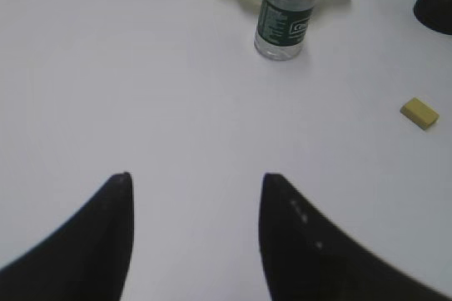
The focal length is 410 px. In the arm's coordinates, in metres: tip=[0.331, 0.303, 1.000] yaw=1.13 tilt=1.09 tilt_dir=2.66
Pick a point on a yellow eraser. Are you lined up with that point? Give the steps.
Yellow eraser: at (414, 110)
Where the gripper would land if lowered straight down: below the image
Gap right in the image ≈ 0.260 m
Gap up in the image ≈ 0.228 m
Image right, in the arm's axes = (cos(yaw), sin(yaw)) = (cos(1.13), sin(1.13)) = (0.427, 0.904)
Image up, in the arm's axes = (-sin(yaw), cos(yaw)) = (-0.904, 0.427)
Move = gap right * image right + gap up * image up = 0.260 * (0.427, 0.904) + 0.228 * (-0.904, 0.427) = (-0.095, 0.332) m
New position = tip + move = (0.331, 0.303) + (-0.095, 0.332) = (0.236, 0.635) m
Length of the move = sqrt((-0.095)^2 + 0.332^2) = 0.345 m
Lined up (within 0.02 m)? 0.345 >= 0.02, so no
